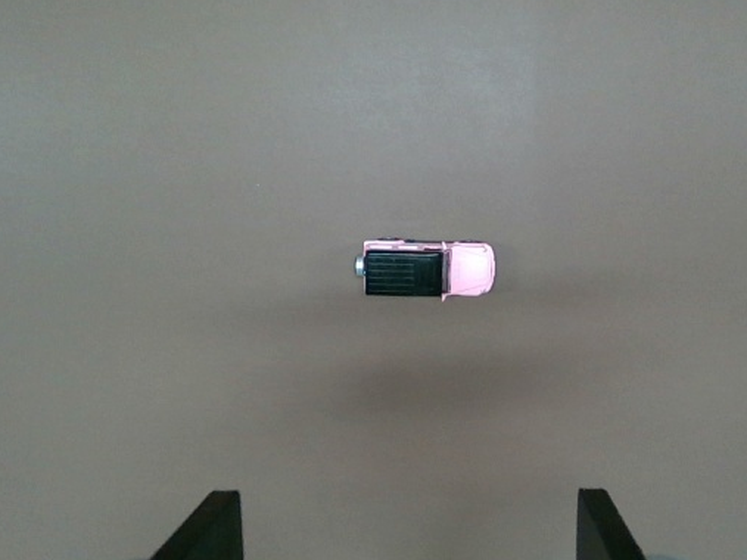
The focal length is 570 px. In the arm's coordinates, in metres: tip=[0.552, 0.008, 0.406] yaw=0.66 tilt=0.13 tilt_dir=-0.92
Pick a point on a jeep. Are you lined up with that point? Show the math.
Jeep: at (428, 270)
Where the gripper would land: (435, 265)
Gap right in the picture ≈ -0.007 m
Gap up in the picture ≈ -0.004 m
Picture right, in the arm's axes = (cos(yaw), sin(yaw)) = (cos(0.66), sin(0.66)) = (0.790, 0.613)
Picture up, in the arm's axes = (-sin(yaw), cos(yaw)) = (-0.613, 0.790)
Move = gap right × picture right + gap up × picture up = -0.007 × (0.790, 0.613) + (-0.004) × (-0.613, 0.790) = (-0.003, -0.007) m
Target = tip + move = (0.552, 0.008) + (-0.003, -0.007) = (0.549, 0.001) m
Length of the move = √((-0.003)² + (-0.007)²) = 0.008 m
Lined up (within 0.02 m)? 0.008 < 0.02, so yes
